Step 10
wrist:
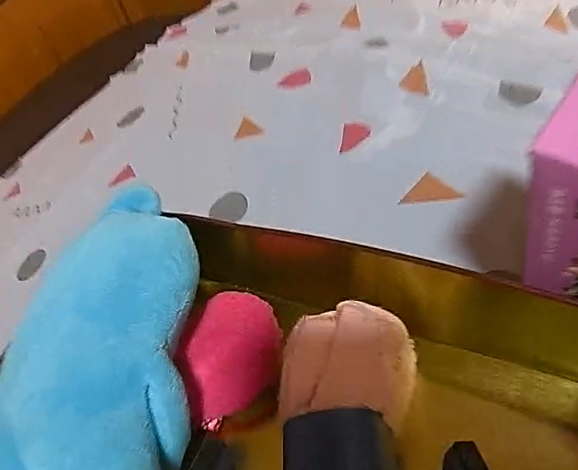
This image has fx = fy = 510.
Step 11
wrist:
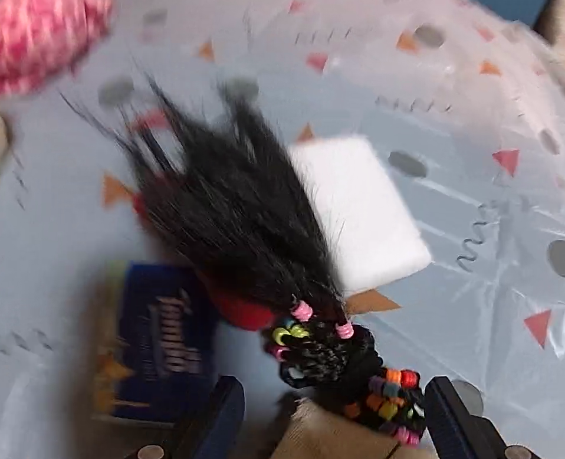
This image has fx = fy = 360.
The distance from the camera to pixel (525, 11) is 20.9 in.
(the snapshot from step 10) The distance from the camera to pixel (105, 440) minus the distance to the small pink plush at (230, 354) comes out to -2.2 in.
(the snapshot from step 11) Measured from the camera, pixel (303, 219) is 5.5 in away.
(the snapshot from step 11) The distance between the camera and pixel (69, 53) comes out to 10.0 in.
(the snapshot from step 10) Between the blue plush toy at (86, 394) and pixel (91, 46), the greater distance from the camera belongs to pixel (91, 46).
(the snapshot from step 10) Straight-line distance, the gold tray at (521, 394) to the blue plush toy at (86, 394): 6.5 in.
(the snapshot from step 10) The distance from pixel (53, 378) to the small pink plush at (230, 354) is 3.1 in.
